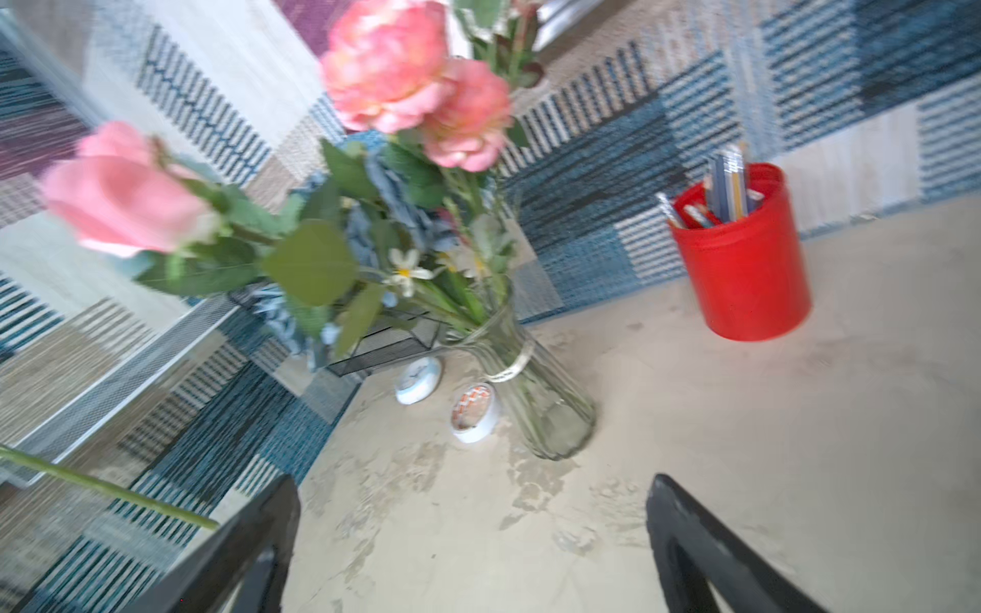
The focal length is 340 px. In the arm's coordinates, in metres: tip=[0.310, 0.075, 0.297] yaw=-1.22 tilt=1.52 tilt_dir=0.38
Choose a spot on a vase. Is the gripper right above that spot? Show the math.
Vase: at (535, 403)
Spot straight below the gripper: below the image
Gap right in the image: about -0.062 m
Gap up in the image: about 0.229 m
Image right, in the arm's axes = (cos(yaw), sin(yaw)) = (cos(-1.22), sin(-1.22)) = (0.344, -0.939)
Image up, in the arm's axes = (-sin(yaw), cos(yaw)) = (0.939, 0.344)
Move = gap right * image right + gap up * image up = -0.062 * (0.344, -0.939) + 0.229 * (0.939, 0.344) = (0.194, 0.137) m
Goal = tip + move = (0.310, 0.075) + (0.194, 0.137) = (0.504, 0.212) m
Distance to move = sqrt(0.194^2 + 0.137^2) = 0.237 m
Lined up (within 0.02 m)? 0.237 >= 0.02, so no
